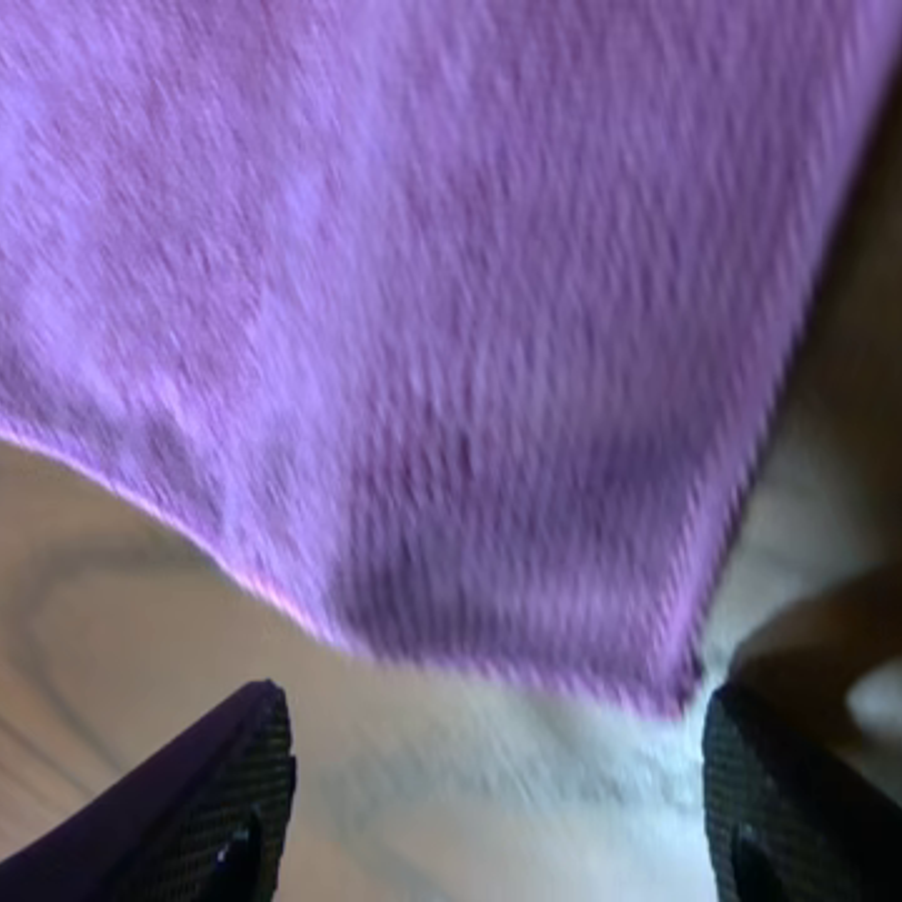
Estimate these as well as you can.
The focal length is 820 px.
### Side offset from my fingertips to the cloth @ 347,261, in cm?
1.9 cm left

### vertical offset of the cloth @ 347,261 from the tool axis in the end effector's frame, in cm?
5.0 cm up

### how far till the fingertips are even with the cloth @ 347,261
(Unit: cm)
3.1 cm

